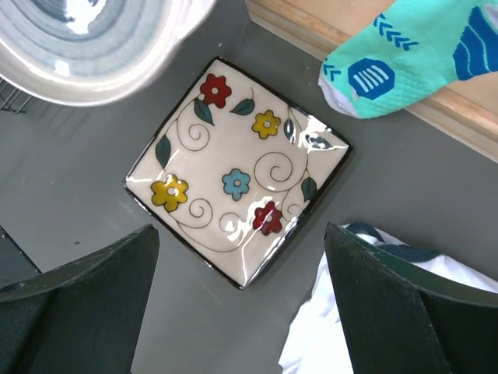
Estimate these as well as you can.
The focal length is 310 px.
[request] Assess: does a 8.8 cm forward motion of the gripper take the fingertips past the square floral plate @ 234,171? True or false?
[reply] false
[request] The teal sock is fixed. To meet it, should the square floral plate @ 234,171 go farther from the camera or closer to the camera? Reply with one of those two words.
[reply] closer
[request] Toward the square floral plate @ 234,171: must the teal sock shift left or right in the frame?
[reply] left
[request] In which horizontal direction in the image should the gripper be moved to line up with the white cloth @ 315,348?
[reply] right
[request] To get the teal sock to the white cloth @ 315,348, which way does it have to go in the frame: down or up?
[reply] down
